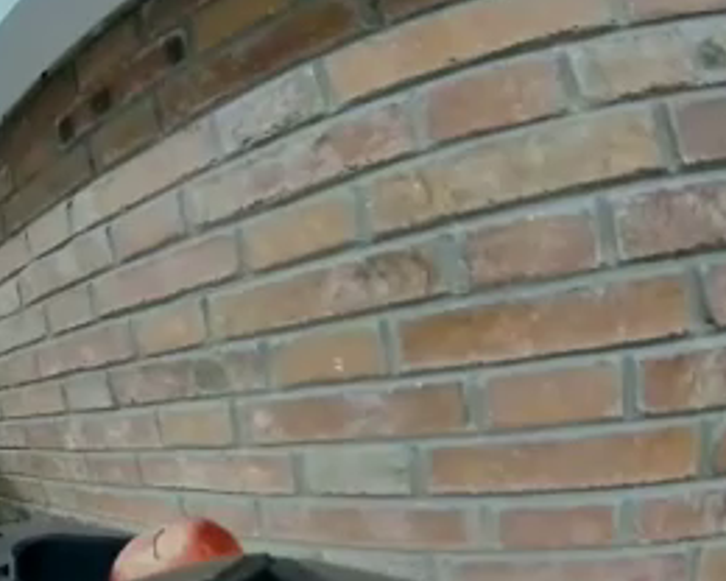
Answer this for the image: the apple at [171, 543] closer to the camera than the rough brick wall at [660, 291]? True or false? true
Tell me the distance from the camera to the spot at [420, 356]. The spot at [420, 356] has a depth from the camera of 34.3 cm.
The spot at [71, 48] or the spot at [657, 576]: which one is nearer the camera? Of the spot at [71, 48] and the spot at [657, 576], the lower depth value goes to the spot at [657, 576].
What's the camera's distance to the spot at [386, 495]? The spot at [386, 495] is at a depth of 36.0 cm.
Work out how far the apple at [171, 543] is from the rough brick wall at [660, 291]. The actual distance between the apple at [171, 543] and the rough brick wall at [660, 291] is close to 35.6 cm.
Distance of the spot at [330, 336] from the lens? The z-distance from the camera to the spot at [330, 336] is 36.6 cm.
